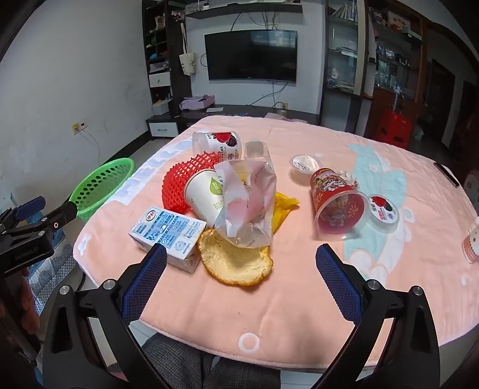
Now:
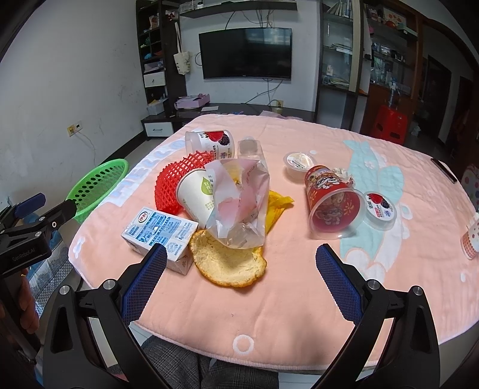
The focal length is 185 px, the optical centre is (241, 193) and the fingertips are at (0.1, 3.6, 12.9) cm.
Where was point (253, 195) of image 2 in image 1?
[260, 196]
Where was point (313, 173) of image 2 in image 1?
[318, 175]
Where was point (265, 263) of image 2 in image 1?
[272, 262]
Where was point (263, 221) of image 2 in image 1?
[270, 221]
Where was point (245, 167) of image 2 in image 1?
[253, 168]
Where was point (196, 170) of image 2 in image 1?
[204, 170]
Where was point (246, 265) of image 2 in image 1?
[253, 264]
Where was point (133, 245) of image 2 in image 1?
[140, 244]
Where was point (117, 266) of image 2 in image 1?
[123, 264]
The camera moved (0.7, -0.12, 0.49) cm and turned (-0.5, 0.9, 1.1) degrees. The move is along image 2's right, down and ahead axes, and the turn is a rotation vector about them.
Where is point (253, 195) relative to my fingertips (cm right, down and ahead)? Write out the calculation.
Match in image 1: (260, 196)
Lens distortion: small
With the camera's turn undone = (260, 196) rotated by (0.5, -0.9, -1.1) degrees = (257, 194)
Shift in x = 257 - 253 = 4 px, too small to triangulate
Depth by eye ≈ 24.0 cm
Right of the camera = (x - centre x) * depth / focal length = (253 - 241) * 24.0 / 185 = 1.6 cm
Down from the camera = (y - centre y) * depth / focal length = (195 - 193) * 24.0 / 185 = 0.3 cm
From the fingertips = (right, down, depth) - fingertips = (1.6, 0.3, 24.0) - (0.1, 3.6, 12.9) = (1.5, -3.3, 11.1) cm
Would closing now pinch that exact spot? no
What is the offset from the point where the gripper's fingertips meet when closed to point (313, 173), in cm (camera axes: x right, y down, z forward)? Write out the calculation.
Match in image 1: (318, 175)
Lens distortion: small
With the camera's turn undone = (318, 175) rotated by (0.5, -0.9, -1.1) degrees = (314, 172)
Shift in x = 314 - 313 = 1 px, too small to triangulate
Depth by eye ≈ 29.5 cm
Right of the camera ≈ 12.2 cm
Down from the camera ≈ -3.3 cm
From the fingertips = (right, down, depth) - fingertips = (12.2, -3.3, 29.5) - (0.1, 3.6, 12.9) = (12.1, -6.9, 16.6) cm
Would closing now pinch that exact spot? no
